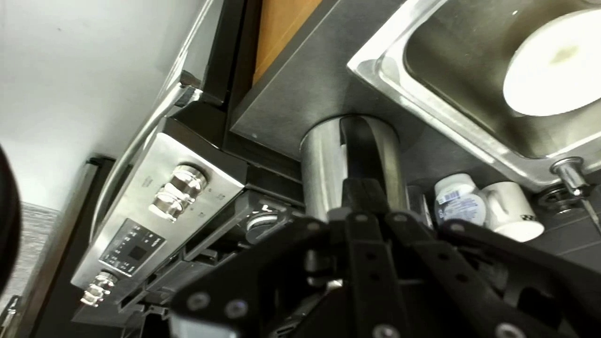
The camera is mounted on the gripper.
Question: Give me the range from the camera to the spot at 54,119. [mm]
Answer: 1781 mm

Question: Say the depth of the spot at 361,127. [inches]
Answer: 15.3 in

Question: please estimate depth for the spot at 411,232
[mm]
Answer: 119 mm

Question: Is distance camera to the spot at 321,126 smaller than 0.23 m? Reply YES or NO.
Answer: NO

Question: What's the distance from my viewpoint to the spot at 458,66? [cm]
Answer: 54.3 cm

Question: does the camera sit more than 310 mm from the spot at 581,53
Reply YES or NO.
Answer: YES

